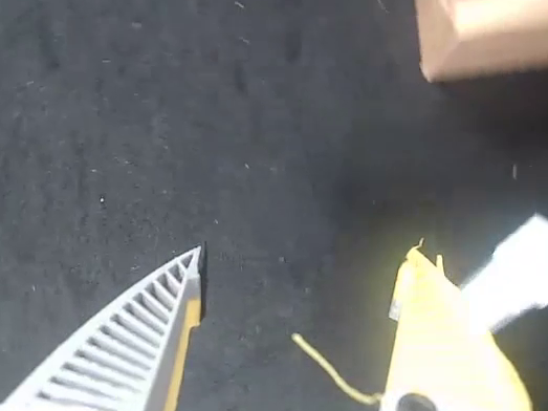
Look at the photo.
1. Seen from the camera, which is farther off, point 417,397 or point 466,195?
point 466,195
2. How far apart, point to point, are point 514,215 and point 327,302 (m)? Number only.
0.072
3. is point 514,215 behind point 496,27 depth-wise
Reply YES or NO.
YES.
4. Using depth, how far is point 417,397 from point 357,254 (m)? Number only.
0.099
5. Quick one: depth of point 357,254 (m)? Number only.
0.179
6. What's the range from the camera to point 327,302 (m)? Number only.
0.181
